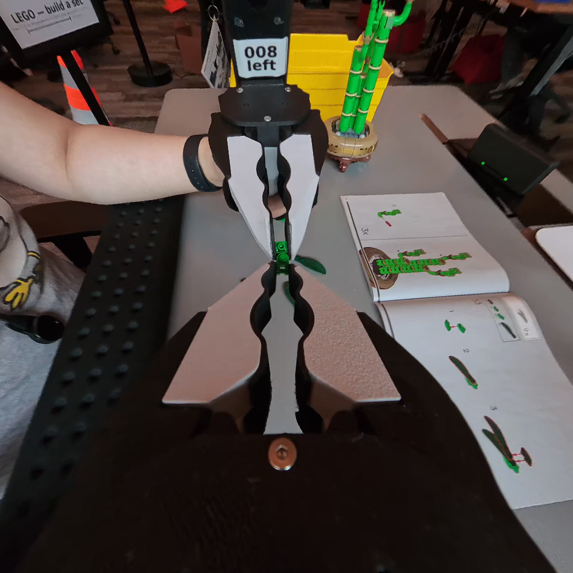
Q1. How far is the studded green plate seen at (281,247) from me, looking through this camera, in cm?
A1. 15.8cm or so.

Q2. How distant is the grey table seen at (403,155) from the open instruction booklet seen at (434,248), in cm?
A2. 24.0cm or so.

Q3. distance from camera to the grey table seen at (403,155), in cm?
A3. That's 46.6cm.

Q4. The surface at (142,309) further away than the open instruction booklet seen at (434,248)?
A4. no

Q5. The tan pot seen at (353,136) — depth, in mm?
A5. About 402mm.

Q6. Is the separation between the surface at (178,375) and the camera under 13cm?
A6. yes

